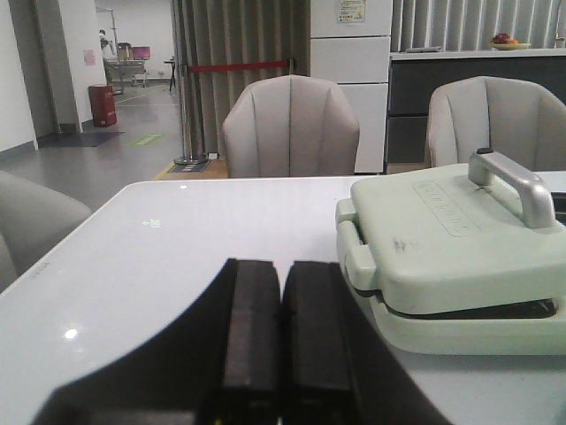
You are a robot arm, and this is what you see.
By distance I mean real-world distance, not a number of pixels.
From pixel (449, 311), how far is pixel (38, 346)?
387 mm
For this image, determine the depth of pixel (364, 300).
429 mm
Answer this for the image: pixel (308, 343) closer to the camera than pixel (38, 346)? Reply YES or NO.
YES
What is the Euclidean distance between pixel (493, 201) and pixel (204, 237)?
410 mm
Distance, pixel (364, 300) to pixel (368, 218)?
85 mm
